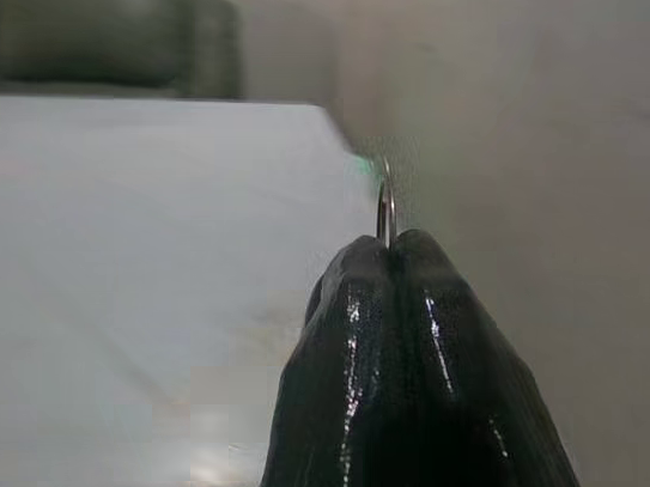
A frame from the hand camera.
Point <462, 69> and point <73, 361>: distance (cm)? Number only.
71.9
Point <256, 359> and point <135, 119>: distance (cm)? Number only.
71.6
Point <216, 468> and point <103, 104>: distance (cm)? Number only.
84.9
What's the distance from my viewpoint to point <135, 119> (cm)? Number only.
85.1
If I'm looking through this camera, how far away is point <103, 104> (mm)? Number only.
892
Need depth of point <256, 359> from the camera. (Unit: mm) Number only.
260
